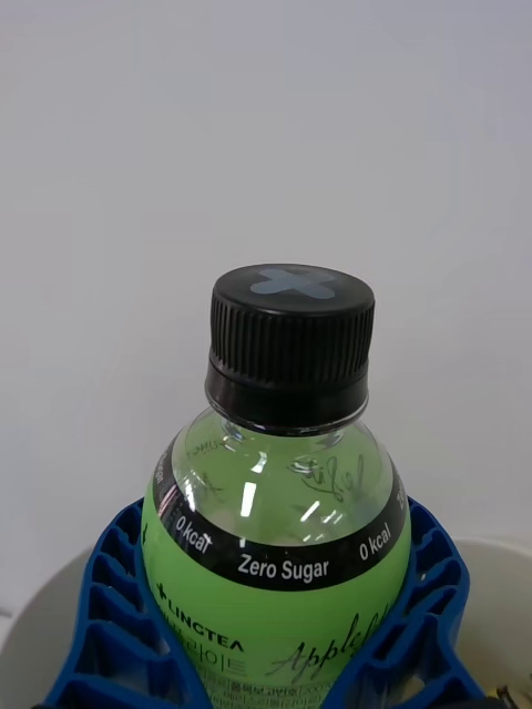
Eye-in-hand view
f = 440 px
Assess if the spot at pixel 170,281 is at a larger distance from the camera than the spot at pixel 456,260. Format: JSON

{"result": true}

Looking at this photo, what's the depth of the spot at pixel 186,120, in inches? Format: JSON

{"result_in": 12.7}

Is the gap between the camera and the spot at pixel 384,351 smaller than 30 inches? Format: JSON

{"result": true}

